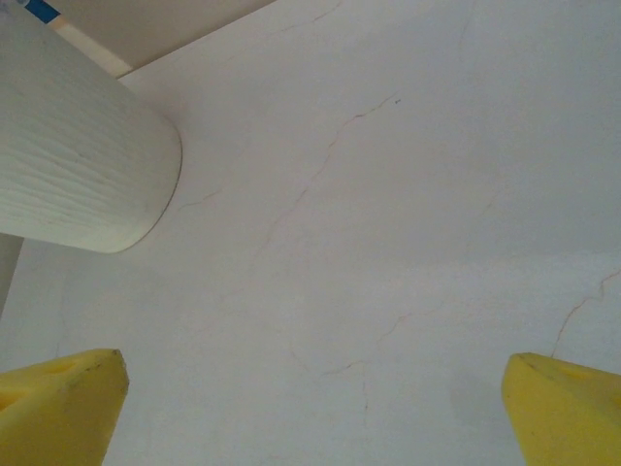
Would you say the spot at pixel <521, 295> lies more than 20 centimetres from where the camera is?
Yes.
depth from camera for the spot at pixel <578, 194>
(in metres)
Approx. 0.277 metres.
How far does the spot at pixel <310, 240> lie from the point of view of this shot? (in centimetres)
Approx. 38.2 centimetres.
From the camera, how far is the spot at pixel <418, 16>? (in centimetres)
Approx. 39.8 centimetres.
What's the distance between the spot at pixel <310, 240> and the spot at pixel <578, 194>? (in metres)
Approx. 0.226 metres.
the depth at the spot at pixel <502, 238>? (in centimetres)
Approx. 29.5 centimetres.
